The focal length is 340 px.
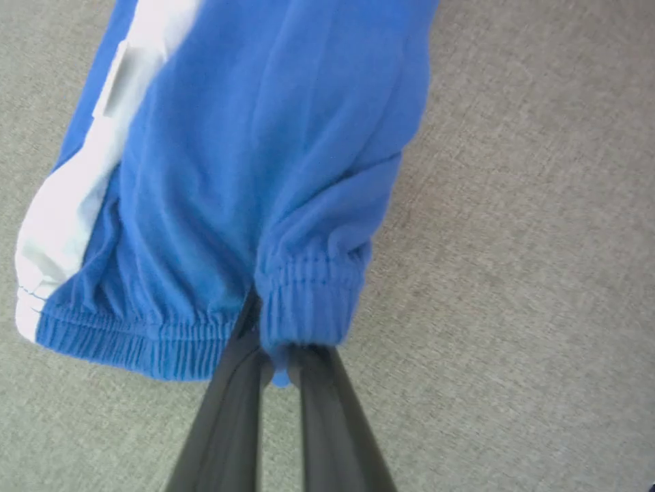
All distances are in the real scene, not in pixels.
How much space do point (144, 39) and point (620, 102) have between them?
20.5 centimetres

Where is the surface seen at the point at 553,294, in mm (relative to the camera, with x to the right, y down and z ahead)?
(93, 20, 146)

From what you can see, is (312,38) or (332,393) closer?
(332,393)

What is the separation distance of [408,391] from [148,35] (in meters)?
0.174

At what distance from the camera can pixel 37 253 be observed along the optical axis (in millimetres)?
119

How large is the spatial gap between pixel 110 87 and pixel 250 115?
0.198ft

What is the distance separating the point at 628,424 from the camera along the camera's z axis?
15.5cm

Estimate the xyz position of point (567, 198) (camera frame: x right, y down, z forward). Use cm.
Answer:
(10.1, -2.0, 14.8)

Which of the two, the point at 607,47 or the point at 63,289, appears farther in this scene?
the point at 607,47

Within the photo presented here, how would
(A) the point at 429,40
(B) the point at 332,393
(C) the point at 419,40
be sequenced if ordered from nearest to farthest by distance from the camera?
(B) the point at 332,393 → (C) the point at 419,40 → (A) the point at 429,40

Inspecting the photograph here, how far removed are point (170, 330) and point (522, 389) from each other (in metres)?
0.143

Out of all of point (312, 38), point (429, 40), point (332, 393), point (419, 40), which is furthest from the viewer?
point (429, 40)

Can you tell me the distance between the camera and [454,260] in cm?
14.3

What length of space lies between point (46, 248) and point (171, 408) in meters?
0.083

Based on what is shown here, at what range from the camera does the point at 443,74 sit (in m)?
0.149

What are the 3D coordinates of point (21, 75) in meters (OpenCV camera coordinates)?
(-0.174, -0.098, 0.165)

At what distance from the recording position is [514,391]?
143mm

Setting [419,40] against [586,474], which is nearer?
[419,40]

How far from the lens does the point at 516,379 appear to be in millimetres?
144

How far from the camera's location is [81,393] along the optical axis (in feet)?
0.455

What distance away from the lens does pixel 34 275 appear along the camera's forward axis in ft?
0.390

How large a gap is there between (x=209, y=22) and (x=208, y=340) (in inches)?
4.65

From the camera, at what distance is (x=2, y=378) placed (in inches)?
5.61
